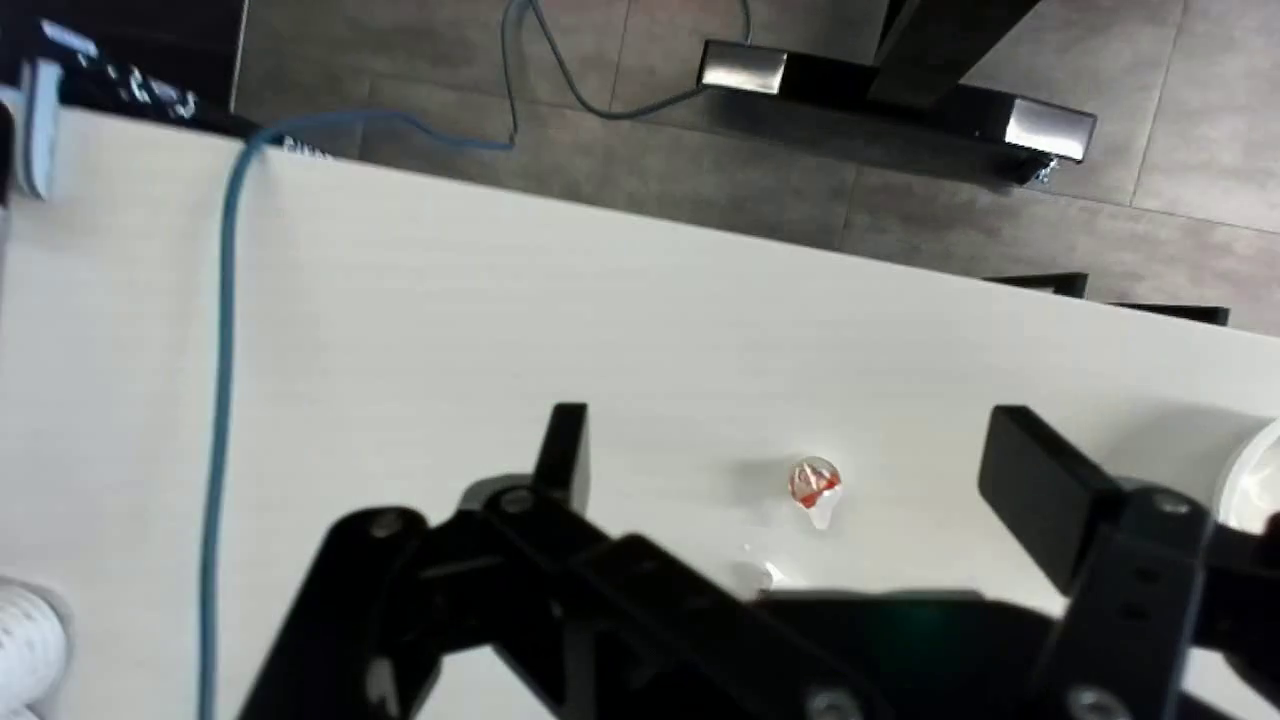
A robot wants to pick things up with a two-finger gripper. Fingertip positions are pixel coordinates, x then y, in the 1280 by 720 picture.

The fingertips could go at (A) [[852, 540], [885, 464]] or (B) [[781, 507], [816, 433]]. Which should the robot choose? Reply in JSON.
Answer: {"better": "B", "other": "misses"}

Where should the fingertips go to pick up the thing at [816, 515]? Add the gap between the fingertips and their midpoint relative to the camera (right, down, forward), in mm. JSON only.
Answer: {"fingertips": [[774, 485], [853, 487]], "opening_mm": 51, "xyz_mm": [111, 82, 486]}

